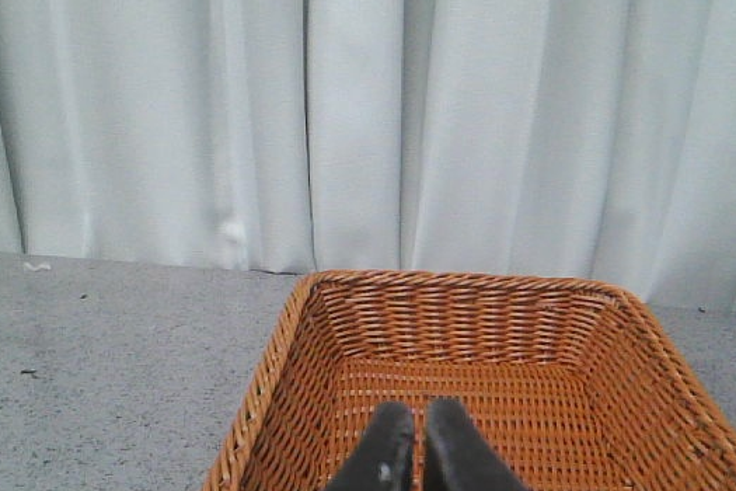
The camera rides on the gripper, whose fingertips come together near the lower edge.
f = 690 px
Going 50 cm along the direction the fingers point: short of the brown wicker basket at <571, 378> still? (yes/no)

No.

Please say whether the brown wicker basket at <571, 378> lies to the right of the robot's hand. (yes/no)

Yes.

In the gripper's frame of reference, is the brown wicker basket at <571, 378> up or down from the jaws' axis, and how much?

Down 15.9 cm.

